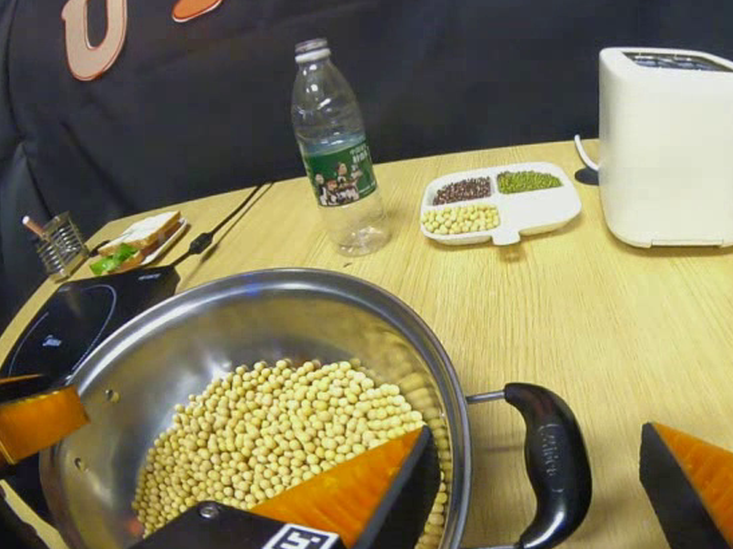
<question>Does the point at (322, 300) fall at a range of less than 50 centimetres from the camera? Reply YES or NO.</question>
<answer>YES</answer>
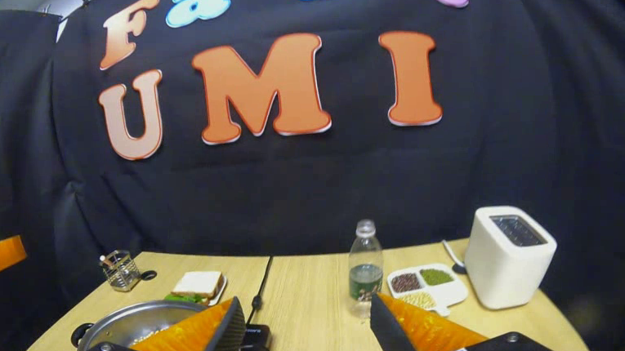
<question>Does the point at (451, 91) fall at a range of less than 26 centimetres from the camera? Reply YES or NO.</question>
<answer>NO</answer>
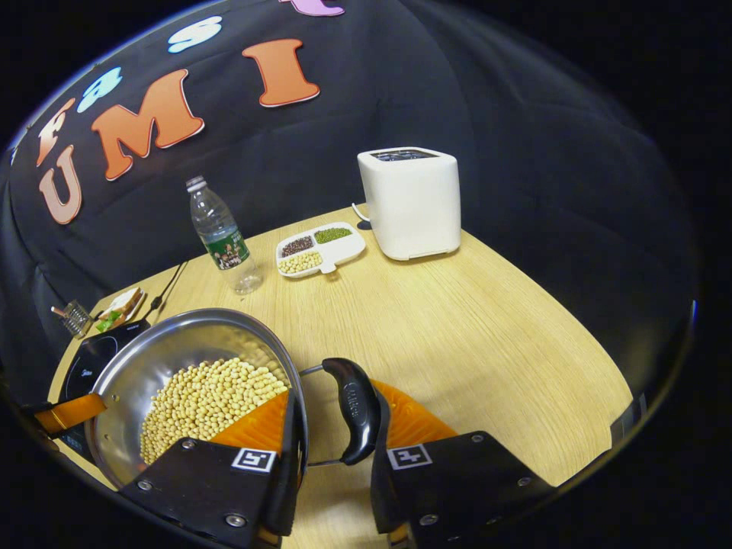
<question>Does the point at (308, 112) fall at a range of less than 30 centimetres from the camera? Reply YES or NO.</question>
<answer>NO</answer>
